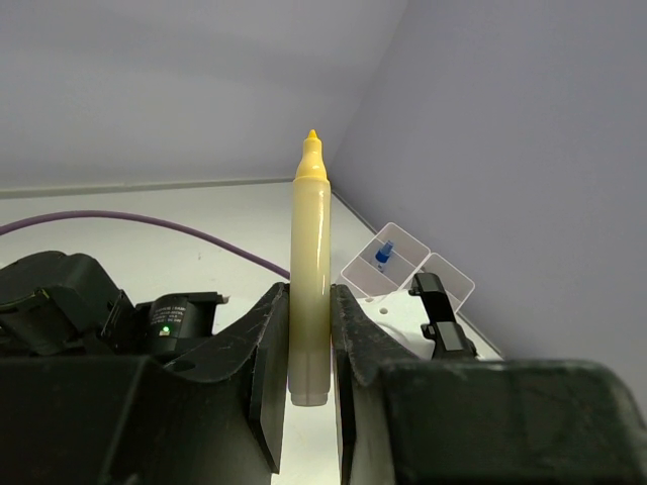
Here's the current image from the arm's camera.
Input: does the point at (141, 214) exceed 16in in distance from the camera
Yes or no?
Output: yes
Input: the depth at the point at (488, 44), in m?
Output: It's about 0.778m away.
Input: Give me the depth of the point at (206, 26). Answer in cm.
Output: Depth: 63.5cm.
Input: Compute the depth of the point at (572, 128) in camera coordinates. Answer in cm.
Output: Around 70.3cm.
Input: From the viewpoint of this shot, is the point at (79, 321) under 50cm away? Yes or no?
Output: yes
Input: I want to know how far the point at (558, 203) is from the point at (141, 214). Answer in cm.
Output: About 75.6cm apart.
